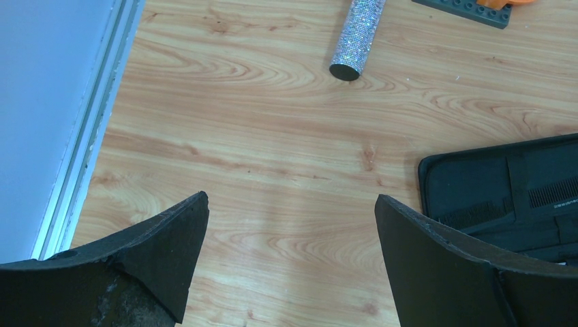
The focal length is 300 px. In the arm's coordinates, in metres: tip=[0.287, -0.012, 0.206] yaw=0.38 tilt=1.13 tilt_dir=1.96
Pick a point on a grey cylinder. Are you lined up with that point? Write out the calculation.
Grey cylinder: pixel (362, 20)
Going straight down, the gripper lands at: (293, 222)
Offset right in the picture: about 0.079 m
Offset up in the picture: about 0.235 m
Picture right, in the arm's axes = (cos(yaw), sin(yaw)) = (cos(0.38), sin(0.38)) = (0.929, 0.371)
Picture up, in the arm's axes = (-sin(yaw), cos(yaw)) = (-0.371, 0.929)
Move = offset right * picture right + offset up * picture up = 0.079 * (0.929, 0.371) + 0.235 * (-0.371, 0.929) = (-0.014, 0.248) m
New position = tip + move = (0.287, -0.012) + (-0.014, 0.248) = (0.273, 0.236) m
Distance to move = sqrt((-0.014)^2 + 0.248^2) = 0.248 m
Lined up (within 0.02 m)? 0.248 >= 0.02, so no
